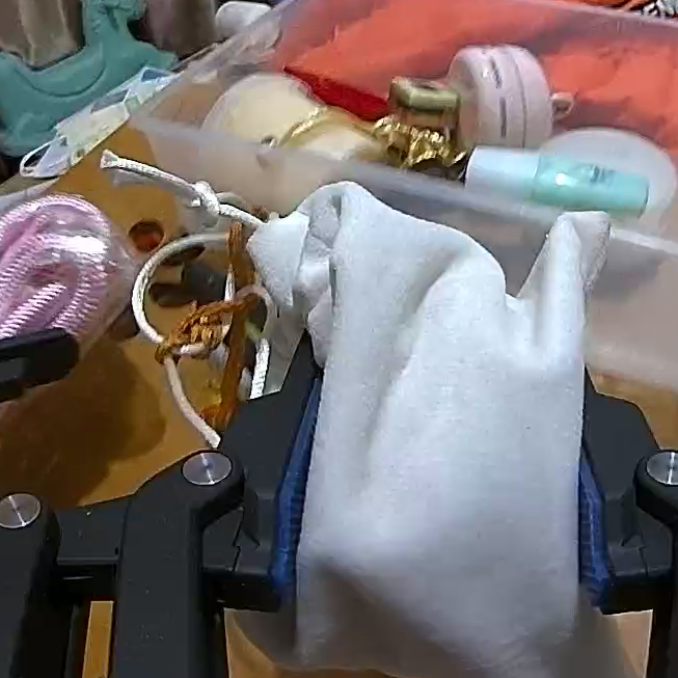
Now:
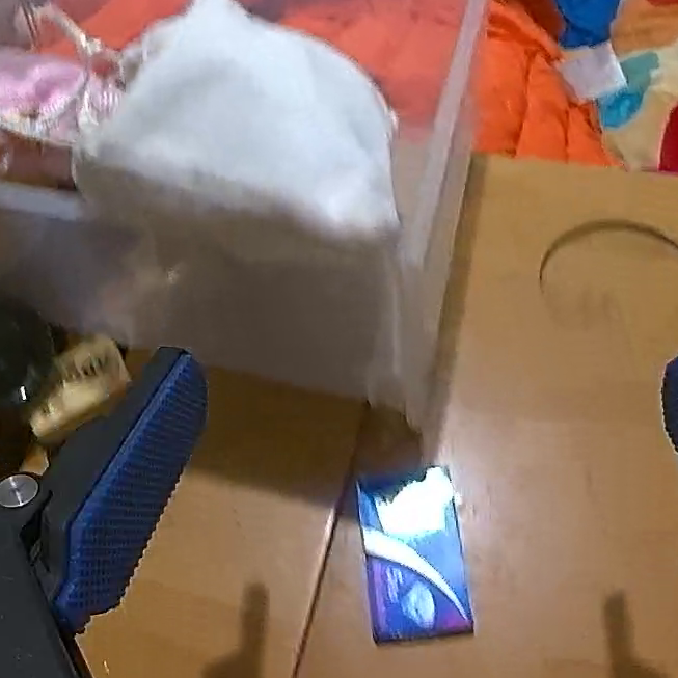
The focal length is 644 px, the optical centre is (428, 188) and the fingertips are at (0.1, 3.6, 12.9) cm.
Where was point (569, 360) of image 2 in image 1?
out of view
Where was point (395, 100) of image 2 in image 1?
[675, 138]
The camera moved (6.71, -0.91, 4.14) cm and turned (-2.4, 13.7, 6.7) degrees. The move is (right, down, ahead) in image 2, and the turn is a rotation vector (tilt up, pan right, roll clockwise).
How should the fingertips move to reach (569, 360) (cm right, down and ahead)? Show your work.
Match in image 1: out of view, so can't triangulate
Depth by eye ≈ 21.0 cm
Right of the camera ≈ 4.8 cm
Down from the camera ≈ 5.9 cm
From the fingertips = (right, down, depth) - fingertips = (4.8, 5.9, 21.0) - (0.1, 3.6, 12.9) = (4.7, 2.3, 8.1) cm
Between the fingers? no
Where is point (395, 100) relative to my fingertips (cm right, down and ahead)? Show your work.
Match in image 1: (675, 138)
Lens distortion: too large to triangulate
Depth by eye ≈ 29.4 cm
Right of the camera = (x - centre x) * depth / focal length = (395 - 428) * 29.4 / 644 = -1.5 cm
Down from the camera = (y - centre y) * depth / focal length = (100 - 188) * 29.4 / 644 = -4.0 cm
From the fingertips = (right, down, depth) - fingertips = (-1.5, -4.0, 29.4) - (0.1, 3.6, 12.9) = (-1.6, -7.6, 16.5) cm
Between the fingers? no
